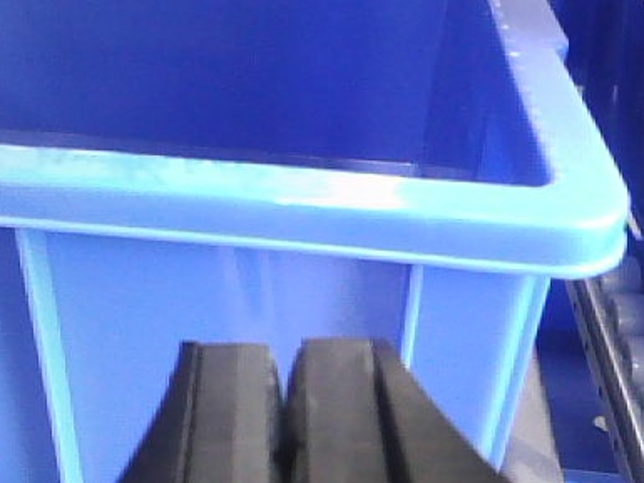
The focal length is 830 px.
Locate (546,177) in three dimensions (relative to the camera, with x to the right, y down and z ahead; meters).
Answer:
(0.058, -0.017, 0.220)

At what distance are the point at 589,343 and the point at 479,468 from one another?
424 millimetres

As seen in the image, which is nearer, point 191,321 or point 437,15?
point 191,321

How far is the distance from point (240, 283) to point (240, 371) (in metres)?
0.124

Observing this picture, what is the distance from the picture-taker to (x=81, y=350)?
0.244 m

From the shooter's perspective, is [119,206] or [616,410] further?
[616,410]

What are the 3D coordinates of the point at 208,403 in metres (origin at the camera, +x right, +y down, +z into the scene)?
(-0.013, 0.019, 0.097)

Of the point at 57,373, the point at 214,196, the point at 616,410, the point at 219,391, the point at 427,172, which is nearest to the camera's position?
the point at 219,391

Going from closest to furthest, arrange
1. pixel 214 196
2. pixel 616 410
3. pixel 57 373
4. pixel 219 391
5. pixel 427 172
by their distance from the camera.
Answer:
pixel 219 391, pixel 214 196, pixel 57 373, pixel 616 410, pixel 427 172

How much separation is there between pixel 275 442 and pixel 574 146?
16.1 cm

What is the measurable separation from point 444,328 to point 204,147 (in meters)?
0.341

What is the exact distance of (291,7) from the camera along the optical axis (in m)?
0.519

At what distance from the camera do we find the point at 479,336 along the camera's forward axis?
0.762 feet

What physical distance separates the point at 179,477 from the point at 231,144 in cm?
45.8

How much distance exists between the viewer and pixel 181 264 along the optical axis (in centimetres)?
22.2

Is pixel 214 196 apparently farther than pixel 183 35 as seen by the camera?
No

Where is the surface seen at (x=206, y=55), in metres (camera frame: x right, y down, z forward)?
(-0.075, -0.121, 0.528)

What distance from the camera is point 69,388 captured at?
25.4 centimetres

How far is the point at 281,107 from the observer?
53.2 cm

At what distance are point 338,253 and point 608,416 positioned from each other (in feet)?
0.957

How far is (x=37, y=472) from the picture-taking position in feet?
0.919

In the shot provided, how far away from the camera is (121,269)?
22.4 centimetres

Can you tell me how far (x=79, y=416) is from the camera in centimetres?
26.2
